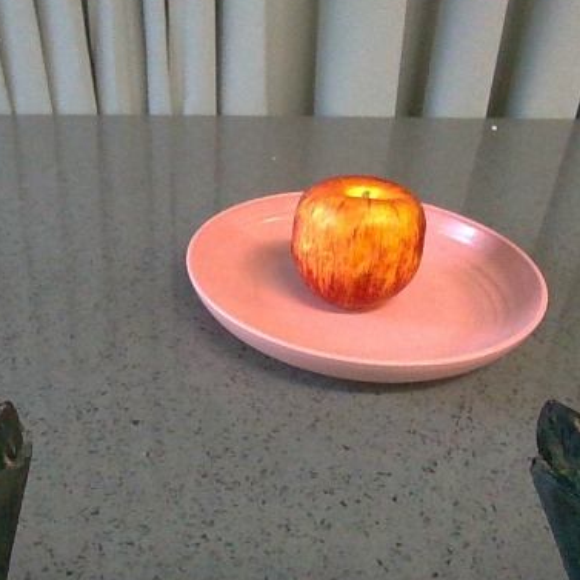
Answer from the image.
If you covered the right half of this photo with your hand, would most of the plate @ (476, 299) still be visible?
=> no
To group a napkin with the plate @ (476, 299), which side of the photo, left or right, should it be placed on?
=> right
